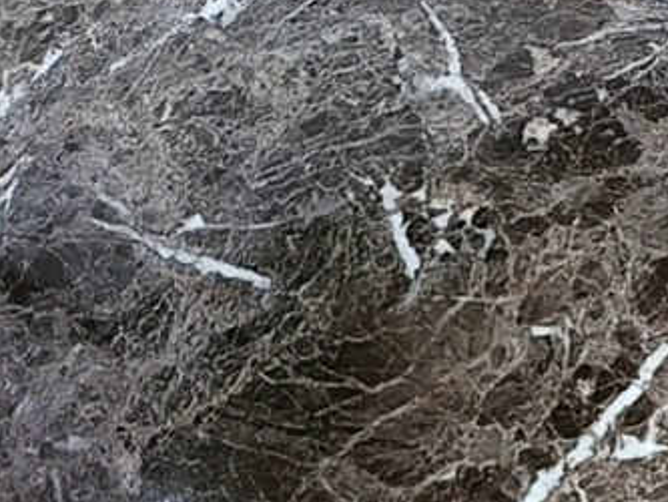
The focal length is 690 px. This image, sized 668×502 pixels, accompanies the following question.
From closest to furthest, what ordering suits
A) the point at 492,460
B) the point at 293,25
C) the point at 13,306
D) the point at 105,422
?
the point at 492,460, the point at 105,422, the point at 13,306, the point at 293,25

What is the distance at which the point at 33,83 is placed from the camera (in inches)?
12.22

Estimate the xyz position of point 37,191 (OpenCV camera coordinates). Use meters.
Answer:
(-0.133, -0.025, 0.289)

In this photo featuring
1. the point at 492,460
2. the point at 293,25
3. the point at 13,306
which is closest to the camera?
the point at 492,460

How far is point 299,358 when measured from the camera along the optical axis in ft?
0.823

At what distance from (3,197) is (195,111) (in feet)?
0.322

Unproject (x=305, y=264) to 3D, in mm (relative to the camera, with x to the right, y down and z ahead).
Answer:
(-11, 5, 263)

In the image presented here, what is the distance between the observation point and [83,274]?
27.3 centimetres

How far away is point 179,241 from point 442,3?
156 mm

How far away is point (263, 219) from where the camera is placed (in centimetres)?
27.1

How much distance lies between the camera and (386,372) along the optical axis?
24.5 centimetres

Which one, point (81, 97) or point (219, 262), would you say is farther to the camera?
point (81, 97)

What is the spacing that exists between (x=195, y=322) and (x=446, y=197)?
0.354ft

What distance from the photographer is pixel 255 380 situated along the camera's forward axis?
0.250 metres

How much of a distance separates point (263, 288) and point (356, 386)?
51 millimetres

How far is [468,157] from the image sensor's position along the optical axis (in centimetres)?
26.9

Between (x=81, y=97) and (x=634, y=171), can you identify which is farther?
(x=81, y=97)

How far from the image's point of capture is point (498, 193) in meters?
0.262

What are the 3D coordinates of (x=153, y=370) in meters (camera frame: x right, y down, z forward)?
(-0.070, 0.045, 0.256)

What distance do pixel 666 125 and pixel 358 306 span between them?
5.91 inches

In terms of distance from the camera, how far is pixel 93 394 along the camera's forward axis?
256mm

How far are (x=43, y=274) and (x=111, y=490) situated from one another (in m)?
0.094

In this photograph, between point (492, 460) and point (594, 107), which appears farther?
point (594, 107)
